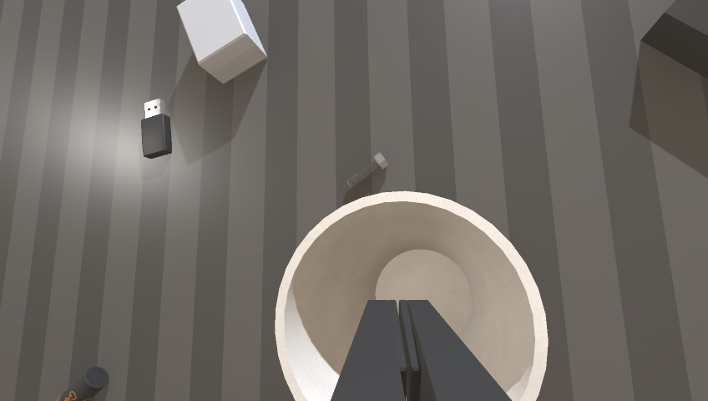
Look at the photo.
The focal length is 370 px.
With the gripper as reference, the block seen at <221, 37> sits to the left.
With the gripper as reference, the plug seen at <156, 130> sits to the left.
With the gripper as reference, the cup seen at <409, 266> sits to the right.
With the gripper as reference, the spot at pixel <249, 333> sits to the left.
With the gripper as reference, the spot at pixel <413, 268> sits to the right.
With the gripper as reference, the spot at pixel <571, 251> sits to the right.
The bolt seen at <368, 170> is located 11 cm from the end effector's fingertips.
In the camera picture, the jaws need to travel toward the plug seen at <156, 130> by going up.
